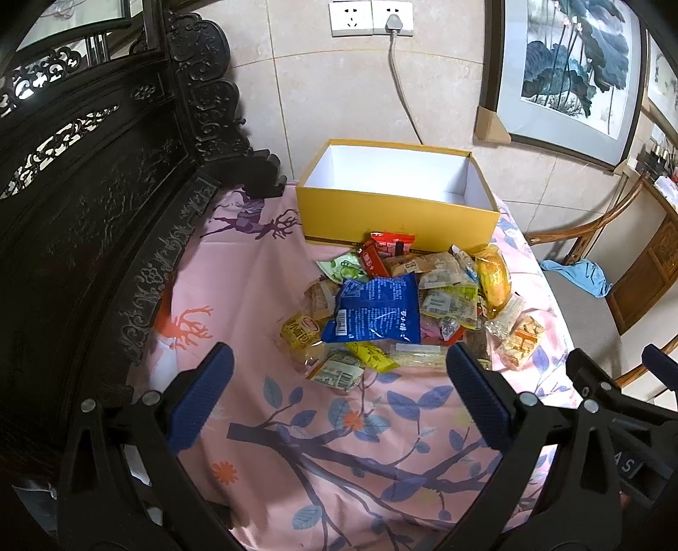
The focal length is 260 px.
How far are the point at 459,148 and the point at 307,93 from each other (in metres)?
0.395

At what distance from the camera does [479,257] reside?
0.354 metres

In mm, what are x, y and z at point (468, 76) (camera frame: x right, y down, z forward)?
(295, -438, 411)

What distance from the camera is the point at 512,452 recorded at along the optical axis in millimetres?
44

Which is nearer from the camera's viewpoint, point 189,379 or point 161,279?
point 189,379

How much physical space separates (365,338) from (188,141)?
21.29 inches

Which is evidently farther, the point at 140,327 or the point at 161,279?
the point at 161,279

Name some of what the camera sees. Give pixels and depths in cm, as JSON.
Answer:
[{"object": "blue snack bag", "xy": [377, 314], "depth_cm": 29.1}]

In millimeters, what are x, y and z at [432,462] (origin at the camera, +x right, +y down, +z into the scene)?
(111, 224, 228)

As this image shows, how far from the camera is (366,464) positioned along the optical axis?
0.775 ft

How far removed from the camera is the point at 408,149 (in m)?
0.501

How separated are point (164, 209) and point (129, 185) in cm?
10.4

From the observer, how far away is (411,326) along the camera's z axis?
28.7cm

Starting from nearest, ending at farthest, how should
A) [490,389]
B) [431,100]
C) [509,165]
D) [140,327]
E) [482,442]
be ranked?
1. [490,389]
2. [482,442]
3. [140,327]
4. [431,100]
5. [509,165]

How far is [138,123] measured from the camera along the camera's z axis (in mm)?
303

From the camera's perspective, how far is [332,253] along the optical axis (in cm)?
45.3

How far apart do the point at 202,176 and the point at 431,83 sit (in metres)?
0.562

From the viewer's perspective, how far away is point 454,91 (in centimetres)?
44.7
